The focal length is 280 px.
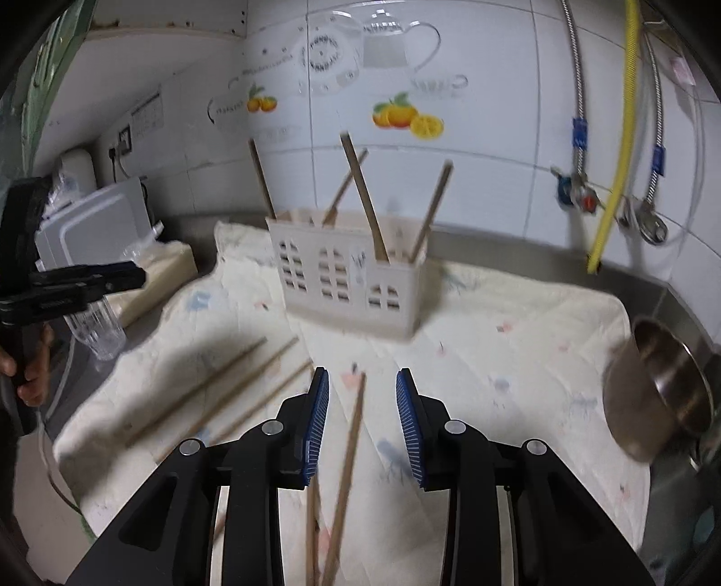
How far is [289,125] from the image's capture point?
366 millimetres

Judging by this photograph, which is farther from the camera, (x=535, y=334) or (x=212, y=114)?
(x=212, y=114)

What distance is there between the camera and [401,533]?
161 mm

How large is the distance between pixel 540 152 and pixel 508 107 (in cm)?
7.4

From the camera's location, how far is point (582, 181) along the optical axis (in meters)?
0.24

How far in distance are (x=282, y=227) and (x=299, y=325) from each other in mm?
138

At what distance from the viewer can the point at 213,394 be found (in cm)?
27.7

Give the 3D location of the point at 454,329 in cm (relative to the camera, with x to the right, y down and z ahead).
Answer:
(12.9, 3.2, 36.2)

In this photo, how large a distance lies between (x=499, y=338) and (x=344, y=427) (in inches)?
9.30

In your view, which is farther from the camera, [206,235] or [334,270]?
[206,235]

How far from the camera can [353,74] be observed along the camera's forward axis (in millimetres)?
292

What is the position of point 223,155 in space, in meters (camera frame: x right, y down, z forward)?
(-0.263, -0.290, 0.432)

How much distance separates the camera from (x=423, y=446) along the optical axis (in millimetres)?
73

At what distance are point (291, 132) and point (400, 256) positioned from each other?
0.894 ft

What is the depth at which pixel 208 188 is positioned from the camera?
1.597 ft

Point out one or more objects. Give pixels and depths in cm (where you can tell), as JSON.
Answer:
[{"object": "clear glass", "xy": [97, 327]}, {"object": "steel pot", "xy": [658, 392]}, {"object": "cloth", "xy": [383, 496], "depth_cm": 19.1}, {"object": "white plastic utensil holder", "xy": [352, 282], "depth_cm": 31.7}]

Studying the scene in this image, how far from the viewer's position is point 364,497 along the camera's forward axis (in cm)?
19.0

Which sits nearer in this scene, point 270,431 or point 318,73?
point 270,431
